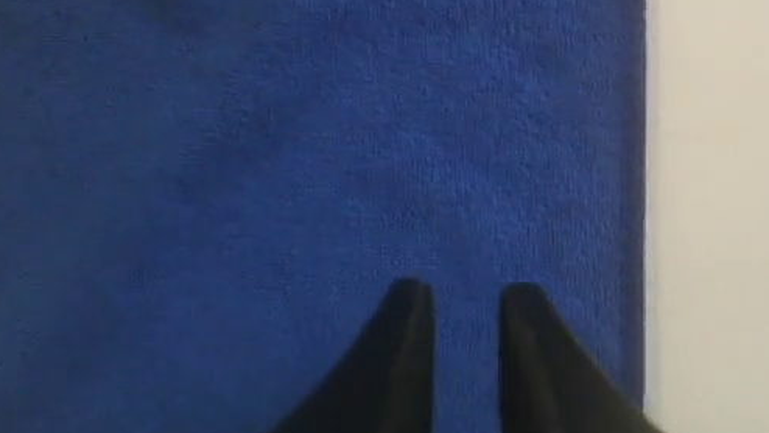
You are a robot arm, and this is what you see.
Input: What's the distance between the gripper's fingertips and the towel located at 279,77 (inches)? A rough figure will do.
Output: 3 inches
